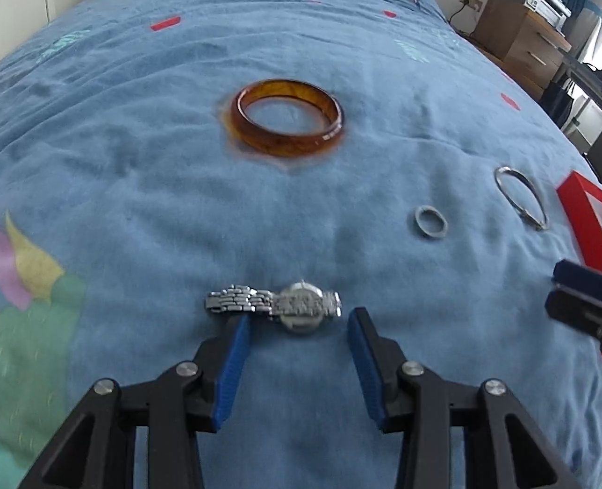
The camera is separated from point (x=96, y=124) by 14.6 cm.
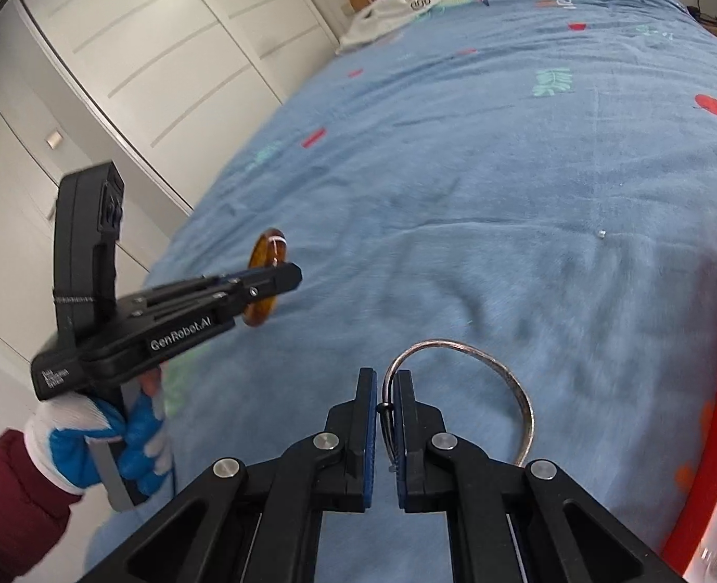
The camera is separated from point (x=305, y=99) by 75.1 cm.
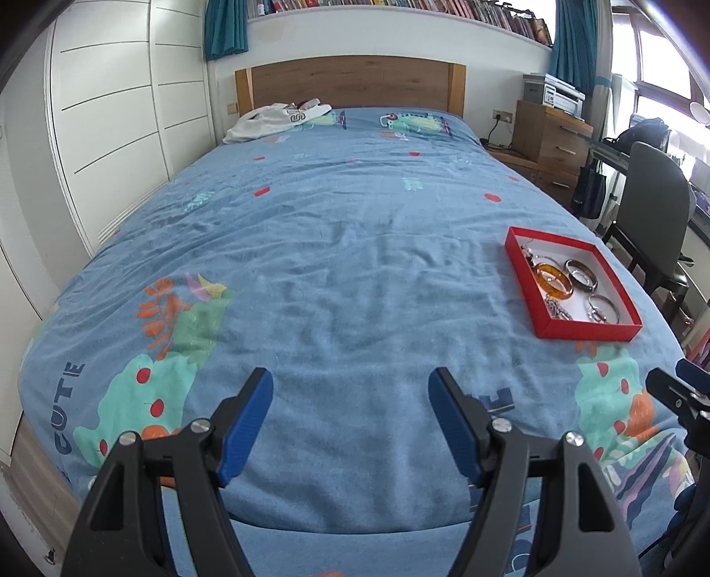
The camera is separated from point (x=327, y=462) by 19.3 cm.
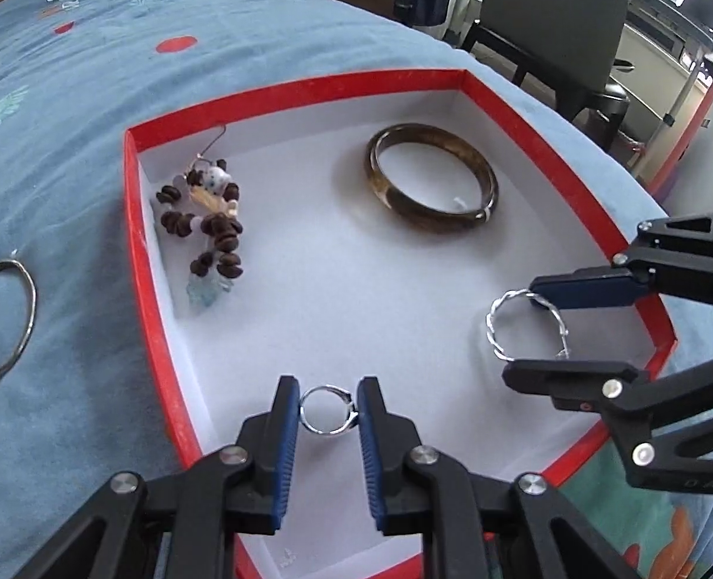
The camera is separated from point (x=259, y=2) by 38.7 cm.
